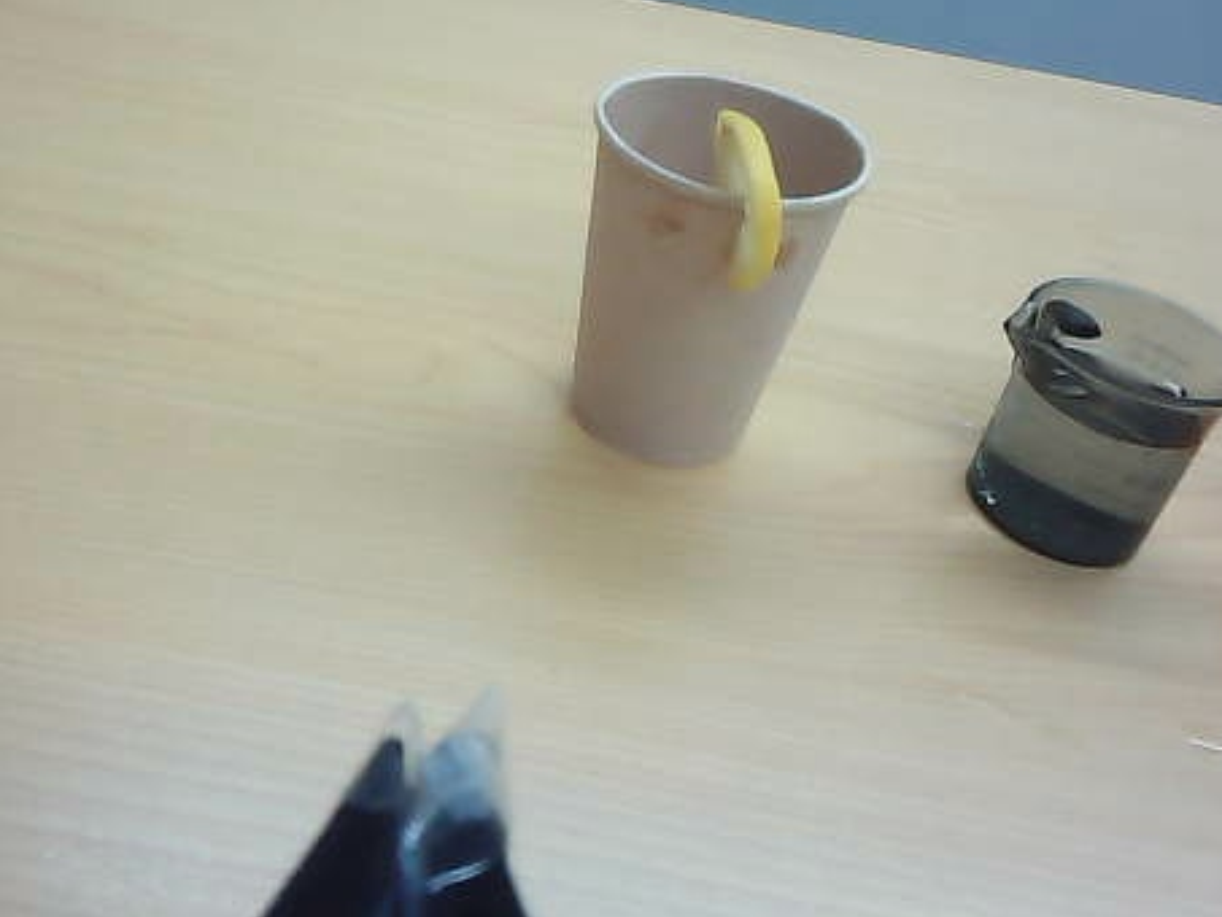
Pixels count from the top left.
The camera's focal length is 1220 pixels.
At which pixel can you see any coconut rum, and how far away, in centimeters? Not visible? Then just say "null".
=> null
